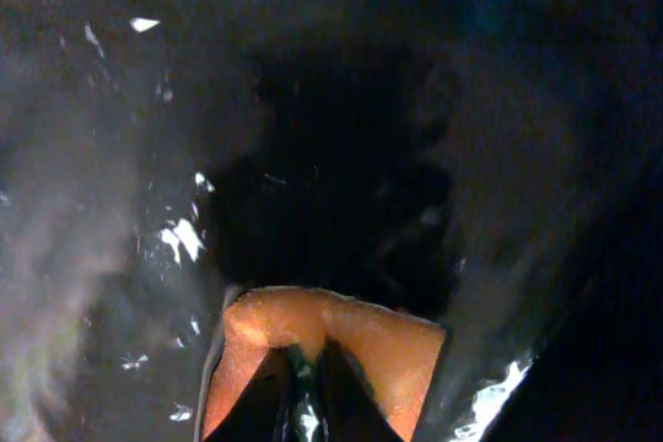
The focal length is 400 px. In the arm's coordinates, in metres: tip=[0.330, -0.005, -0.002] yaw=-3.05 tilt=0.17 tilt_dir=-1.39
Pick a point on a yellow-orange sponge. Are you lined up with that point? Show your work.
Yellow-orange sponge: at (383, 350)
Where the gripper would land: (302, 362)
Gap right in the image ≈ 0.019 m
Gap up in the image ≈ 0.007 m
Image right, in the arm's axes = (cos(yaw), sin(yaw)) = (cos(-3.05), sin(-3.05)) = (-0.996, -0.091)
Image up, in the arm's axes = (-sin(yaw), cos(yaw)) = (0.091, -0.996)
Move = gap right × image right + gap up × image up = 0.019 × (-0.996, -0.091) + 0.007 × (0.091, -0.996) = (-0.018, -0.009) m
Target = tip + move = (0.330, -0.005) + (-0.018, -0.009) = (0.312, -0.014) m
Distance to move = √((-0.018)² + (-0.009)²) = 0.02012 m
Lined up (within 0.02 m)? 0.02012 ≥ 0.02, so no
